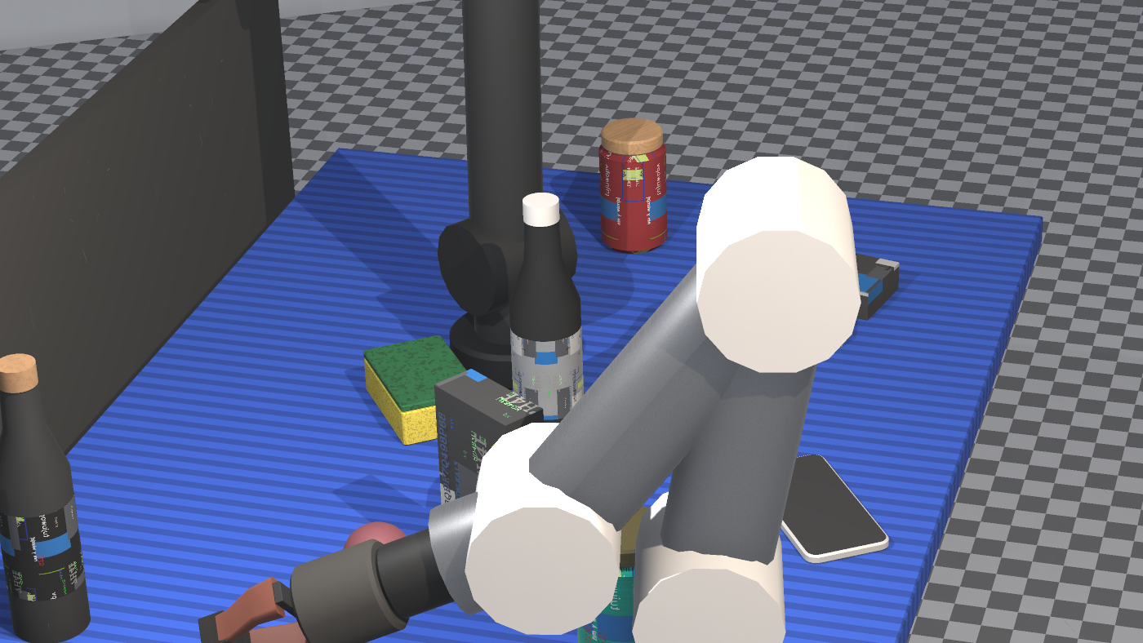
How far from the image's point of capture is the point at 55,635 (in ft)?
7.059

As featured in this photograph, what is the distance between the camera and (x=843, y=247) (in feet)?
5.757

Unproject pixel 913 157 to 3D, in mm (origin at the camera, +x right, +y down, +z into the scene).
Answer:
(630, -303, 5135)

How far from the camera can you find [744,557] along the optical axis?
1867 mm

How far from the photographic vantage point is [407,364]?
2451 millimetres

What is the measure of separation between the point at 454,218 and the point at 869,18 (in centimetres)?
307.5

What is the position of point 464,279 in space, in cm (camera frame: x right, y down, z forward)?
(-9.4, -3.7, 246.3)

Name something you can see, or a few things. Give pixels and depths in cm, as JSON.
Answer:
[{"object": "bottle", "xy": [37, 516], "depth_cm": 210.1}, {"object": "phone", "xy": [827, 515], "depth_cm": 226.9}]

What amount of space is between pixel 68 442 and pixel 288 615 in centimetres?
45.7

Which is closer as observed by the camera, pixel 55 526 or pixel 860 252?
pixel 55 526

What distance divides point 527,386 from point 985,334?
1.525 feet

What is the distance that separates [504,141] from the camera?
2392mm

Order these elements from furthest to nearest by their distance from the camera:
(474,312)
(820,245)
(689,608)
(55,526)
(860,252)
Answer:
(860,252)
(474,312)
(55,526)
(689,608)
(820,245)

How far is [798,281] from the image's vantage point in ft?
5.728

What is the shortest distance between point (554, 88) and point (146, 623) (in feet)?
11.092

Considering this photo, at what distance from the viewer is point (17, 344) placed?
243.1 centimetres

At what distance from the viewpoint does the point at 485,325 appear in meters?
2.487
